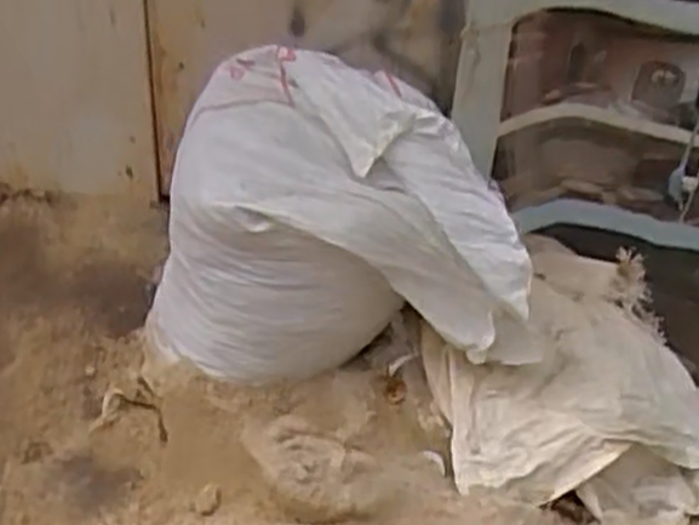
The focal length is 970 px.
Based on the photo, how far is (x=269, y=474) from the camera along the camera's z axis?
1.149 m

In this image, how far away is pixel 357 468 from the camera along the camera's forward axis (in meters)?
1.133

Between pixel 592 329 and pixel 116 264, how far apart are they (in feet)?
2.356

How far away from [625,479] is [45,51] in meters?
0.996

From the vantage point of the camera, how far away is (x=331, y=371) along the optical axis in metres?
1.255

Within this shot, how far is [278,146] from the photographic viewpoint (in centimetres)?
112.6

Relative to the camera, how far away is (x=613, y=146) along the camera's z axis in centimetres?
135.0

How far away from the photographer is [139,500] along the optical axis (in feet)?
4.082

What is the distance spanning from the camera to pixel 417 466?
117.5 centimetres

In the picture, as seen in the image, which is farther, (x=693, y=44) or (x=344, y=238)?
(x=693, y=44)

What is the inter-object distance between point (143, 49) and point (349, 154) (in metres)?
0.442

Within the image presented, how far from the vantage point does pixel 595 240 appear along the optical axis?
1460 millimetres

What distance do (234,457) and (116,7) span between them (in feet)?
2.078

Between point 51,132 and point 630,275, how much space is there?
0.903 m

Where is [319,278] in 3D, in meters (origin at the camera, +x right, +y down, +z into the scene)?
(-0.035, 0.018, 1.108)

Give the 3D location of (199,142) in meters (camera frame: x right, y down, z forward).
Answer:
(-0.178, -0.142, 1.140)

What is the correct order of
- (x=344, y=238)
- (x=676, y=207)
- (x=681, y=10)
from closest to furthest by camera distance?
1. (x=344, y=238)
2. (x=681, y=10)
3. (x=676, y=207)

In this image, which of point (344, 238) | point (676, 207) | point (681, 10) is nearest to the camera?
point (344, 238)

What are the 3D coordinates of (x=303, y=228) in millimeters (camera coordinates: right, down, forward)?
(-51, -38, 1068)

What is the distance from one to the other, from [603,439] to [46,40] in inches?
36.89

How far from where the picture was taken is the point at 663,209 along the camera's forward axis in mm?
1387

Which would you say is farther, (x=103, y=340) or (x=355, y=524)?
(x=103, y=340)
